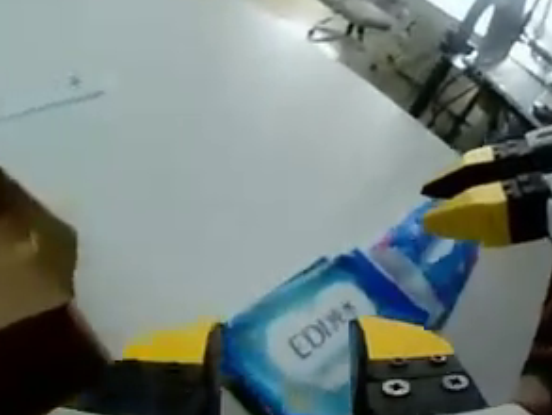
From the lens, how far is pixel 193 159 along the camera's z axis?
0.42 m

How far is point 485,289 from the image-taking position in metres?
0.43

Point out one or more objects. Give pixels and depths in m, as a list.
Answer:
- white desk (142, 149): 0.401 m
- blue wipes pack (319, 336): 0.285 m

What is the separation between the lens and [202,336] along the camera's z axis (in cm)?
10.5

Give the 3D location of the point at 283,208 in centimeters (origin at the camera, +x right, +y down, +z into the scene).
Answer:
(0.8, 0.1, 41.6)

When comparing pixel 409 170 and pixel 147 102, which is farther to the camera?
pixel 409 170

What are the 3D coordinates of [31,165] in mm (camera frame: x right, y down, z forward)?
(-239, -33, 334)

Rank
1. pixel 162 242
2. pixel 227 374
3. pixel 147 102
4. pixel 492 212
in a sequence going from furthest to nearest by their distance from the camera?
pixel 147 102 > pixel 162 242 > pixel 227 374 > pixel 492 212

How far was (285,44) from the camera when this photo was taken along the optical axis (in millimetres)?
700

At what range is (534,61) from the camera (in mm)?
1342

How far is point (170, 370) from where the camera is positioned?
84mm

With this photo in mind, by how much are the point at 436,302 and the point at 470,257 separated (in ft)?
0.24

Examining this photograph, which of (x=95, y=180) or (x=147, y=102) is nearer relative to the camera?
(x=95, y=180)

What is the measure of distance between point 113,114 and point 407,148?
42.3cm

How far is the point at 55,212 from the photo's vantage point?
0.32 metres

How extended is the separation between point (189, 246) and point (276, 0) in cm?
326.8

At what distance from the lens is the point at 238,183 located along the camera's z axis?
41.8 cm

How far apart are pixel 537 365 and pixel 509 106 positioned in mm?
563
